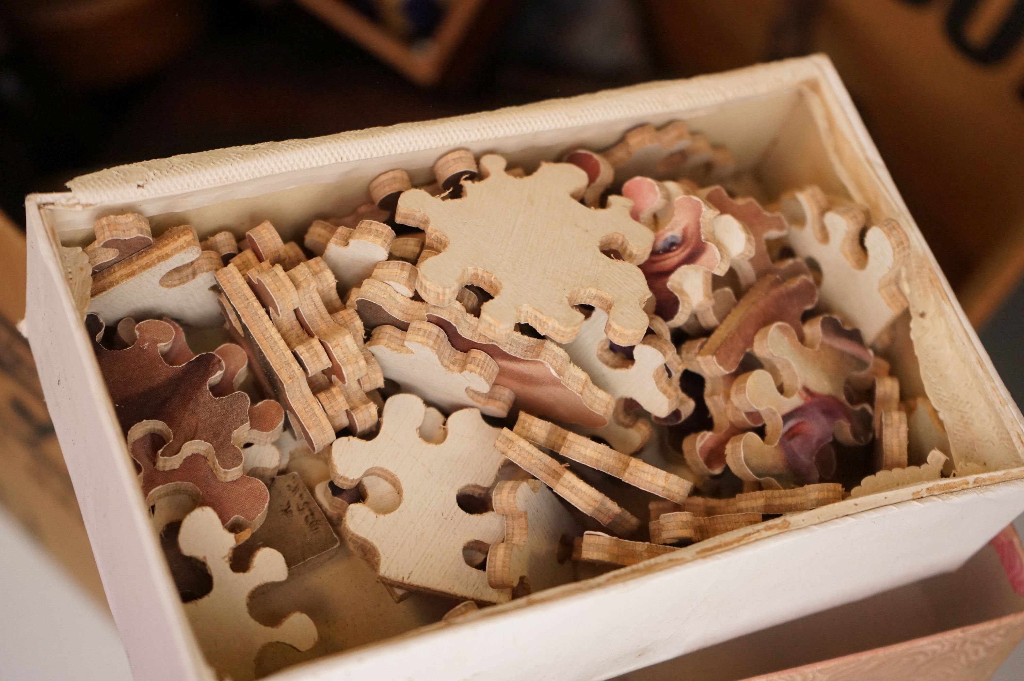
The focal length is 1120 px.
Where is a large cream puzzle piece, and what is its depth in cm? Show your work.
Location: (532, 251)
Edge pixels: (397, 212), (649, 292)
Apparent span = √((649 − 397)² + (292 − 212)²) = 264 px
Physical span ≈ 4.7 cm
Depth = focal length × physical span ÷ apparent span = 1120 × 4.7 ÷ 264 = 19.9 cm
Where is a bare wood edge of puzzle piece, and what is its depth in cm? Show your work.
Location: (469, 333)
Edge pixels: (352, 290), (612, 405)
Apparent span = √((612 − 352)² + (405 − 290)²) = 284 px
Physical span ≈ 5.1 cm
Depth = focal length × physical span ÷ apparent span = 1120 × 5.1 ÷ 284 = 20.1 cm
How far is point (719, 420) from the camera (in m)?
0.22
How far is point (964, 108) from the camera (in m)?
0.28
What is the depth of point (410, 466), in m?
0.20
